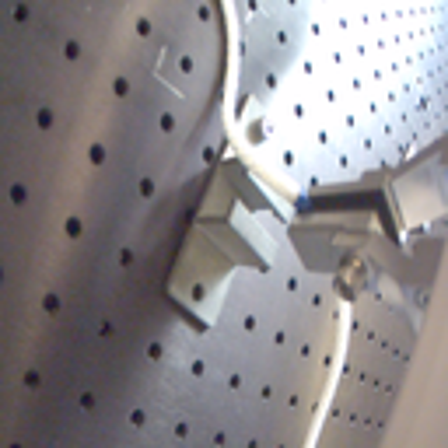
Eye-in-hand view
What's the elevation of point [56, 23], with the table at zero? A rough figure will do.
Relative to the table, the height of point [56, 23] is 0 in.

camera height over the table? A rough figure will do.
The lens's height over the table is 6 in.

